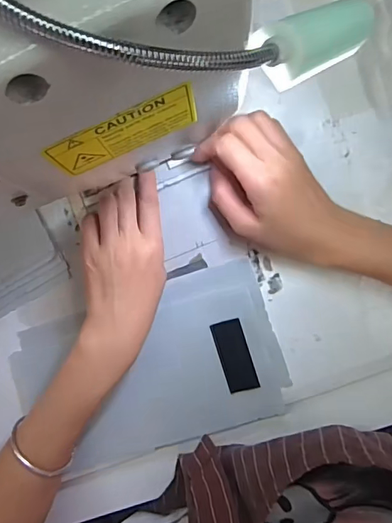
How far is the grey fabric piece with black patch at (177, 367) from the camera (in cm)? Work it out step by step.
Edge pixels: (20, 407), (273, 331)
Physical size ≈ 22.5 cm
Size in the image = √((273 - 20)² + (407 - 331)²) = 264 px
Focal length ≈ 450 px
Distance from the camera = focal length × physical size / size in the image = 450 × 22.5 / 264 = 38.4 cm
